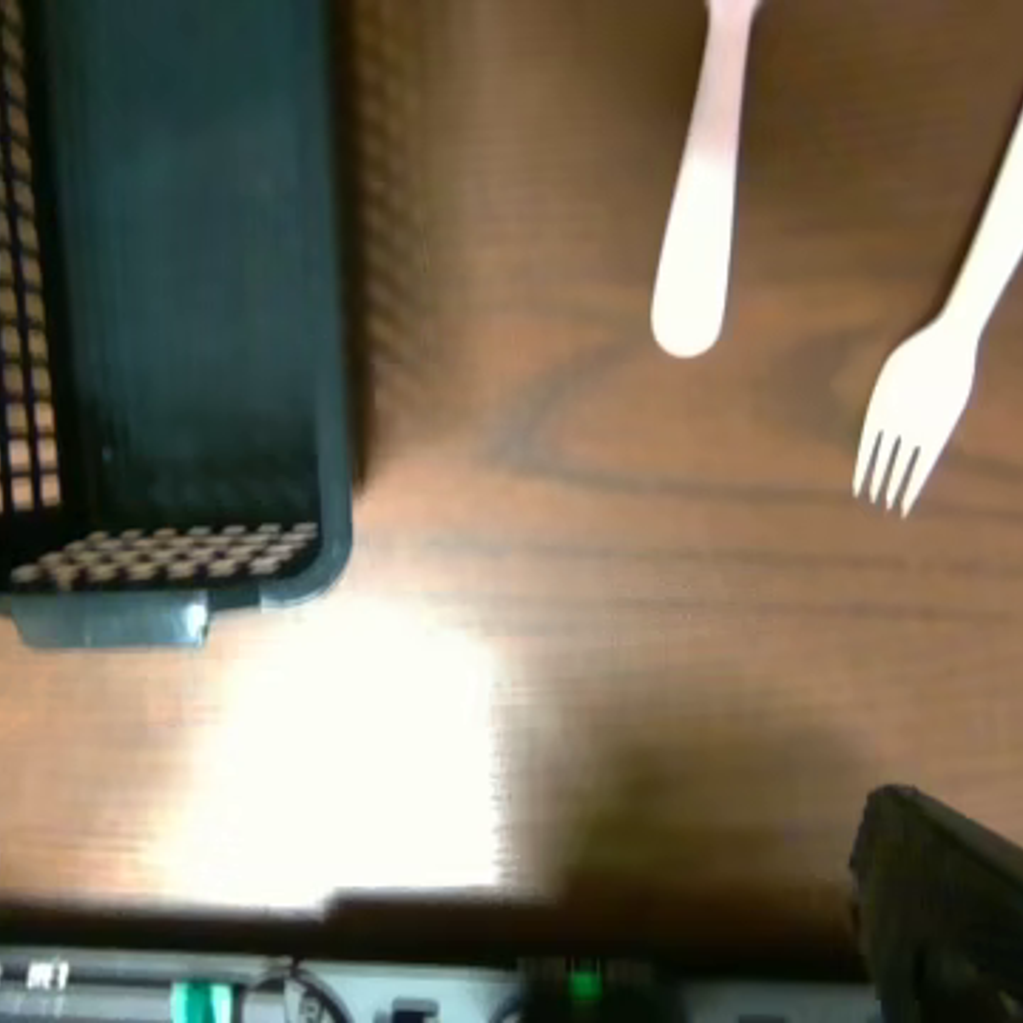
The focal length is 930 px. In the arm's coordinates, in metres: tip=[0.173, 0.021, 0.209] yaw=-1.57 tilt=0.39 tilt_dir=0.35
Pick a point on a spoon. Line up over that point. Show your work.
Spoon: at (706, 171)
Where the gripper would land: (506, 566)
Gap right in the picture ≈ 0.063 m
Gap up in the picture ≈ 0.129 m
Picture right, in the arm's axes = (cos(yaw), sin(yaw)) = (cos(-1.57), sin(-1.57)) = (0.001, -1.000)
Picture up, in the arm's axes = (-sin(yaw), cos(yaw)) = (1.000, 0.001)
Move = gap right · picture right + gap up · picture up = 0.063 · (0.001, -1.000) + 0.129 · (1.000, 0.001) = (0.129, -0.063) m
New position = tip + move = (0.173, 0.021) + (0.129, -0.063) = (0.302, -0.042) m
Distance to move = √(0.129² + (-0.063)²) = 0.144 m
Lined up already (within 0.02 m)? 0.144 ≥ 0.02, so no
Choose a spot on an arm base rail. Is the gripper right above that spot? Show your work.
Arm base rail: at (367, 978)
Where the gripper would land: (506, 566)
Gap right in the picture ≈ -0.044 m
Gap up in the picture ≈ -0.138 m
Picture right, in the arm's axes = (cos(yaw), sin(yaw)) = (cos(-1.57), sin(-1.57)) = (0.001, -1.000)
Picture up, in the arm's axes = (-sin(yaw), cos(yaw)) = (1.000, 0.001)
Move = gap right · picture right + gap up · picture up = -0.044 · (0.001, -1.000) + (-0.138) · (1.000, 0.001) = (-0.138, 0.044) m
New position = tip + move = (0.173, 0.021) + (-0.138, 0.044) = (0.035, 0.065) m
Distance to move = √((-0.138)² + 0.044²) = 0.145 m
Lined up (within 0.02 m)? 0.145 ≥ 0.02, so no
